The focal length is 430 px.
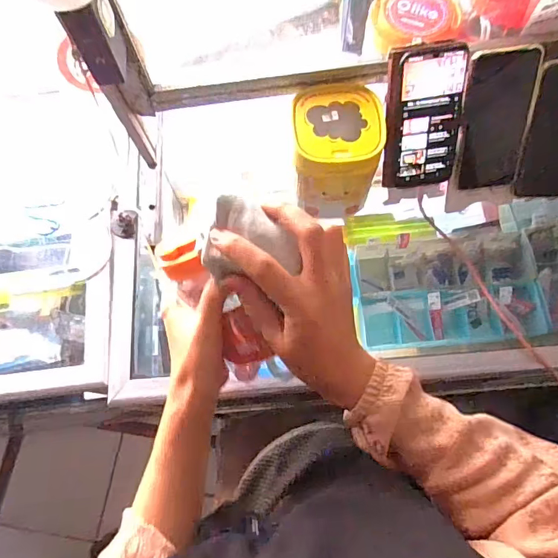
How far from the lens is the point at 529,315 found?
2.110ft

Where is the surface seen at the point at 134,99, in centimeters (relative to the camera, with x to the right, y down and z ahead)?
(-16.3, -20.1, 48.5)

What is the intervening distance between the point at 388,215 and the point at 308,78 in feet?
1.602

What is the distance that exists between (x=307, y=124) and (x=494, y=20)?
0.260 m

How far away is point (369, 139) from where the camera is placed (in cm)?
48.1

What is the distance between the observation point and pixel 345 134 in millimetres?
486

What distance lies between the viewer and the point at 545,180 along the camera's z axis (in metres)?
0.554

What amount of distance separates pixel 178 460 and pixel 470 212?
74.3 centimetres

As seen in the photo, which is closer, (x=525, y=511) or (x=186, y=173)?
(x=525, y=511)

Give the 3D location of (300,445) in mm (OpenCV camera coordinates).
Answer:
(21, 167, 432)

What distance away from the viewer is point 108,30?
0.366 meters

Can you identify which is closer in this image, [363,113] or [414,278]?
[363,113]

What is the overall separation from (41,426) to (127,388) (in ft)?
3.627

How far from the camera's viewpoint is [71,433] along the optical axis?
1438 mm

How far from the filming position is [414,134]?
20.06 inches

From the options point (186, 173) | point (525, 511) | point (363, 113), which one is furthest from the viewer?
point (186, 173)

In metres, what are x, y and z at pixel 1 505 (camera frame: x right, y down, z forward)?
(-0.855, 0.699, 1.329)

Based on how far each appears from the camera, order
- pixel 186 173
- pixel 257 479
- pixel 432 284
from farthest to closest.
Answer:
pixel 186 173 → pixel 432 284 → pixel 257 479

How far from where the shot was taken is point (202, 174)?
1.001 meters

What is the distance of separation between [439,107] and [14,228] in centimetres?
108.1

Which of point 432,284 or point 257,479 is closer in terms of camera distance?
point 257,479

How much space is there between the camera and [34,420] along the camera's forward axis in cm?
138.9

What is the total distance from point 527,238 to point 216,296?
545mm
